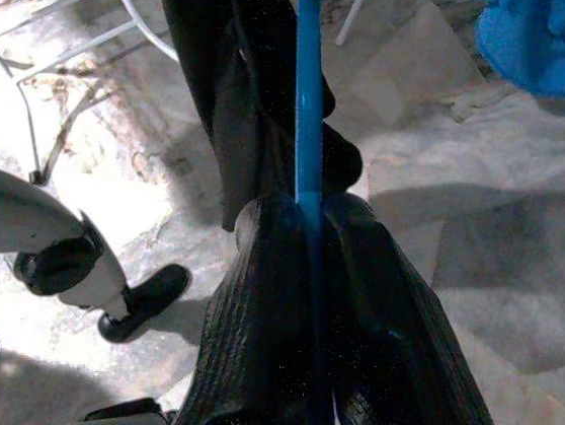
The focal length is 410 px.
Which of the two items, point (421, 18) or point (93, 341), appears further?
point (421, 18)

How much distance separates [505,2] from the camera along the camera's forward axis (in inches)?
27.44

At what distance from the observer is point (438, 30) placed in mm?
1029

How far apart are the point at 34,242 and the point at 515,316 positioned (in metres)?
0.737

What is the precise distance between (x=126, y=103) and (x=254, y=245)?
42.09 inches

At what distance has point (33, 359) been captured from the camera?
76.9 cm

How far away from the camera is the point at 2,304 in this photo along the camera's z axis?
0.827m

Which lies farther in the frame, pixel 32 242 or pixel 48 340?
pixel 48 340

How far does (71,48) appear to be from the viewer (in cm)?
112.8

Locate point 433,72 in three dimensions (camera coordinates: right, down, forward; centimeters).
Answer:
(36.1, -33.3, 97.0)

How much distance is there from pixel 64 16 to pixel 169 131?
584 millimetres

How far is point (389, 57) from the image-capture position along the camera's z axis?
1005mm

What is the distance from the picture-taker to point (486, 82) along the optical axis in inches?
37.15

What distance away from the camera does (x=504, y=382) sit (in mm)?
673

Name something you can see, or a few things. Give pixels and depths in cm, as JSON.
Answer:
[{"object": "blue bar", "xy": [309, 84], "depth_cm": 10.3}]

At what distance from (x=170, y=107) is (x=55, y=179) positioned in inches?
12.45

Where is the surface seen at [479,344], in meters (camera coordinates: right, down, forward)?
(0.334, 0.223, 0.702)

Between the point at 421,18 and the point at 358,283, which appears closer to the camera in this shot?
the point at 358,283
